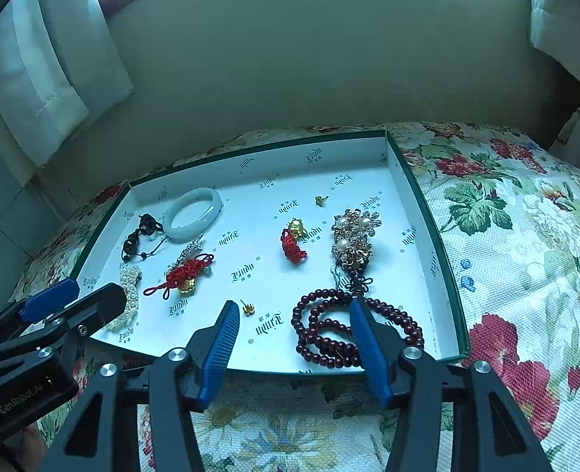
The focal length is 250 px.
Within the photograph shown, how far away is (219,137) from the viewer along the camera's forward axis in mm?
411

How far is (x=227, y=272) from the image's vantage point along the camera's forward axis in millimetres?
190

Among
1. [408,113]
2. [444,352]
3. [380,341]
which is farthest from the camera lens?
[408,113]

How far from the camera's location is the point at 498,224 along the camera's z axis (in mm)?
159

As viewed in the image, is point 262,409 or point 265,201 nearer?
point 262,409

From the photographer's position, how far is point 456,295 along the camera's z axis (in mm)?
102

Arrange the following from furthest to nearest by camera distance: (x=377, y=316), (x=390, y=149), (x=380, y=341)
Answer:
(x=390, y=149) > (x=377, y=316) > (x=380, y=341)

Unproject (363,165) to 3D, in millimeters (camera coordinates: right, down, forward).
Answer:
(76, -72, 242)

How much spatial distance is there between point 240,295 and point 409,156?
9.92 inches

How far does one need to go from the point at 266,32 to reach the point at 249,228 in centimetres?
31.7

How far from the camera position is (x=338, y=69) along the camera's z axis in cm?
33.0

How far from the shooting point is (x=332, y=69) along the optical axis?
33.1 cm

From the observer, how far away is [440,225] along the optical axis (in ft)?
0.573

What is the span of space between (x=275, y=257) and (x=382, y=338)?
118mm

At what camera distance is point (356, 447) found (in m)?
0.092

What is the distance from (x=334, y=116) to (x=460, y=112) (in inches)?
9.52

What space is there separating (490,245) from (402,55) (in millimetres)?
341

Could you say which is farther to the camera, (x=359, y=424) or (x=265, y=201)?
(x=265, y=201)

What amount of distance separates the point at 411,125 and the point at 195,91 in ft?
1.183

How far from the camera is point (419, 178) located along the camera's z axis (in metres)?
0.239

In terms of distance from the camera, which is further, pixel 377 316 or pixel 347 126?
pixel 347 126

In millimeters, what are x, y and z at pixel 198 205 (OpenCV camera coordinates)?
(-101, -34, 262)

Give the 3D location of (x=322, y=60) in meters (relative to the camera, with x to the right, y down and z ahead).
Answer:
(0.050, -0.278, 0.322)
